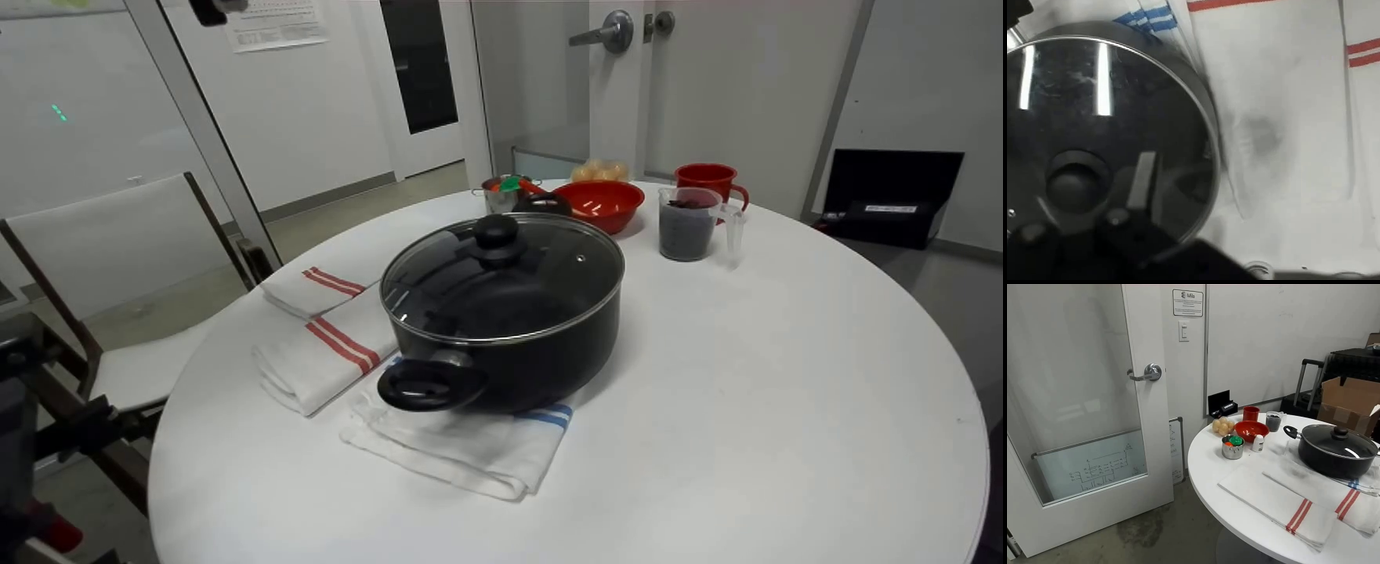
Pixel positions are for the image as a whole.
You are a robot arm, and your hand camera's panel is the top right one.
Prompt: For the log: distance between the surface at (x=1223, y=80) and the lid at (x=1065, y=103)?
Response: 17.4cm

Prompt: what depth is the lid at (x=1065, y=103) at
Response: Its depth is about 40.5cm.

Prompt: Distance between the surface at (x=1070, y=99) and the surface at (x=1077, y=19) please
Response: About 12.1cm.

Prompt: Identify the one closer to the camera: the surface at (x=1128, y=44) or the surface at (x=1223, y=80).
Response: The closer one is the surface at (x=1128, y=44).

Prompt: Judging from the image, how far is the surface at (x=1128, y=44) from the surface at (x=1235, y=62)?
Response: About 13.9cm, straight-line.

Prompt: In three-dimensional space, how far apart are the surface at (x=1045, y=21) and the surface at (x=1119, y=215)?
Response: The distance is about 41.7cm.

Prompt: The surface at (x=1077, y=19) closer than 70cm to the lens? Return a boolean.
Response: True

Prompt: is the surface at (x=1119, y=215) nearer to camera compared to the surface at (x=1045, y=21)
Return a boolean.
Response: True

